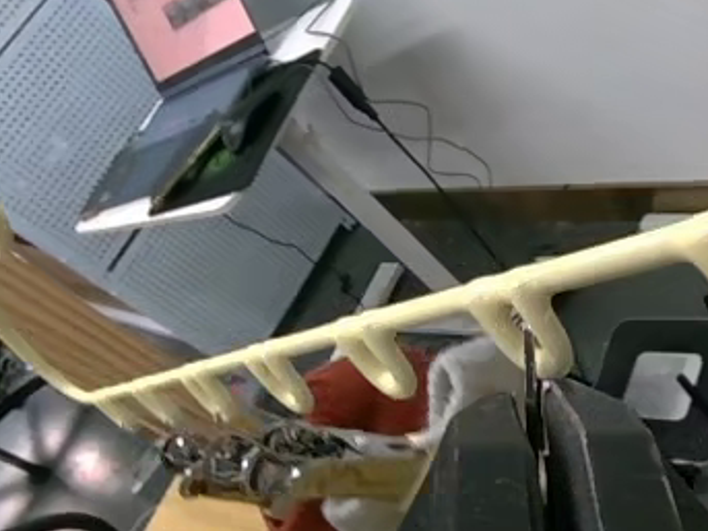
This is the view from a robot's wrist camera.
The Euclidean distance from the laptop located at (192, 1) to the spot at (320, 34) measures 0.3 m.
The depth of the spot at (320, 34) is 1.2 m.
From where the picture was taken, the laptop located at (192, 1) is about 1.4 m away.
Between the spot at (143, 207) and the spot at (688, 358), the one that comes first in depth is the spot at (688, 358).
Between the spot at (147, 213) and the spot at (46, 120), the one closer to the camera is the spot at (147, 213).
